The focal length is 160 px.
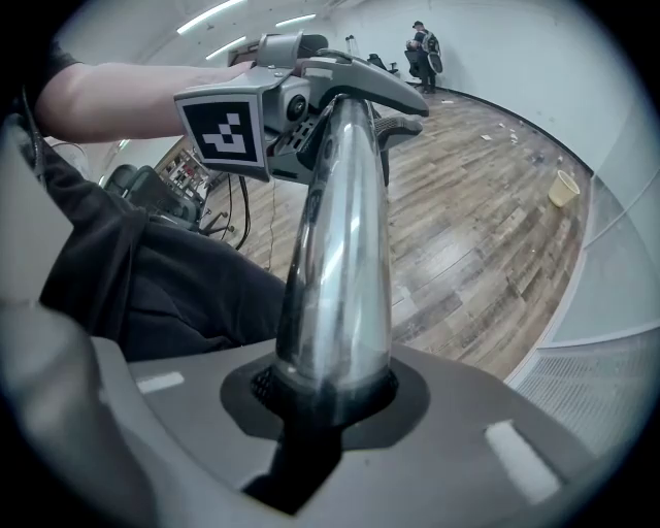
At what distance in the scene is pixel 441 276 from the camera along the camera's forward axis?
0.723m

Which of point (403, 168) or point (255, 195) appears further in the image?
point (255, 195)

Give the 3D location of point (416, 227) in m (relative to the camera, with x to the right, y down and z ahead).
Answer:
(0.533, -0.198, 0.890)

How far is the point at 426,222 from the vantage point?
0.884 meters

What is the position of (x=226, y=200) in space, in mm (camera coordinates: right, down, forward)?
(-1347, -764, 1748)

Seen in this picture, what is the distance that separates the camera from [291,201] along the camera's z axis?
131.2 centimetres

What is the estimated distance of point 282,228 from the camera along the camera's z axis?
119.5 cm

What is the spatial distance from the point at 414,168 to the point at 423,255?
0.824 m

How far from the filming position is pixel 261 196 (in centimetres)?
150.4

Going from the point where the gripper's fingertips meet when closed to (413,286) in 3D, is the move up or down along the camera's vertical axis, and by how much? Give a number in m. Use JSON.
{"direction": "down", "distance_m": 0.087}

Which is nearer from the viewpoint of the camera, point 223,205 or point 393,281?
point 393,281

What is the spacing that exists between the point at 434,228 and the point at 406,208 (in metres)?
0.228

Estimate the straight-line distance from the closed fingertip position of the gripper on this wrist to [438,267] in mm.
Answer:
876

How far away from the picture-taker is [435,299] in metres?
0.688

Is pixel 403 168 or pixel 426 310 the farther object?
pixel 403 168

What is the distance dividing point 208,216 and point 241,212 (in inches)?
28.94

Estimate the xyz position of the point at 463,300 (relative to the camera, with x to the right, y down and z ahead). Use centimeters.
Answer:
(67.5, 20.9, 63.7)

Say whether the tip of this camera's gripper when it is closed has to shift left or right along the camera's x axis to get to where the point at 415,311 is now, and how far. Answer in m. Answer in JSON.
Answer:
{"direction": "right", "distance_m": 0.427}

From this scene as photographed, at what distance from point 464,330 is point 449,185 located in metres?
1.011

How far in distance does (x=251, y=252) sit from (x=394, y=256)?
1.057m

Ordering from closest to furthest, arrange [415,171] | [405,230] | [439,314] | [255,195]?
[439,314] → [405,230] → [415,171] → [255,195]

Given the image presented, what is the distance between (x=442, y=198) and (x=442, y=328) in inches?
33.63

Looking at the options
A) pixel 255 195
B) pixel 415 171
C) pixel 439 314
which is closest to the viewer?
pixel 439 314

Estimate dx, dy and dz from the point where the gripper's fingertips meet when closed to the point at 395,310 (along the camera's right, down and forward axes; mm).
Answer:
(334, 205, 622)

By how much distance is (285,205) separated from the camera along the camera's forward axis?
1.308 metres

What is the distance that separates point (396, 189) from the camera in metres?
1.066

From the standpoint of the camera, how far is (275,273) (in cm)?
102.4
